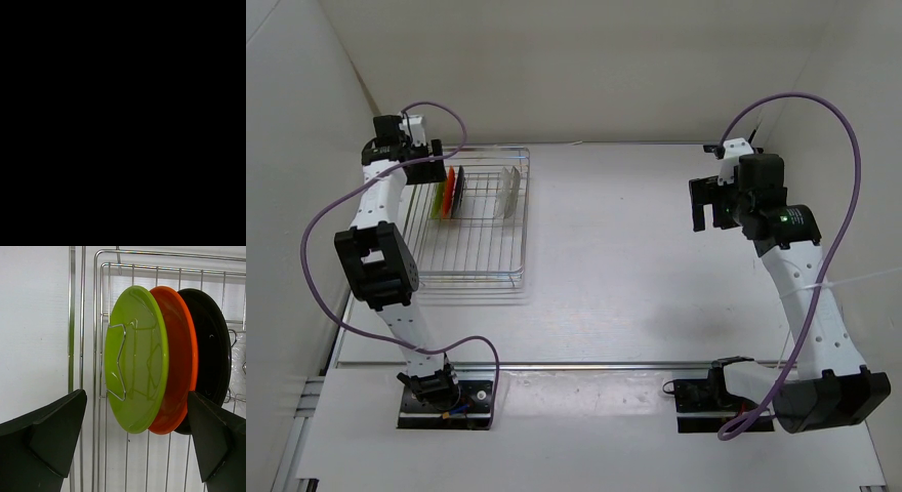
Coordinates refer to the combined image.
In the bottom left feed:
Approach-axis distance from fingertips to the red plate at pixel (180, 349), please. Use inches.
approximately 1.6 in
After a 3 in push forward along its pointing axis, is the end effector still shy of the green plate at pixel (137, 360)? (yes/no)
no
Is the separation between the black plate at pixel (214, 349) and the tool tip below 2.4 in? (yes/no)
no
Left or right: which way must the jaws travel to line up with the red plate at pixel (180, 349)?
right
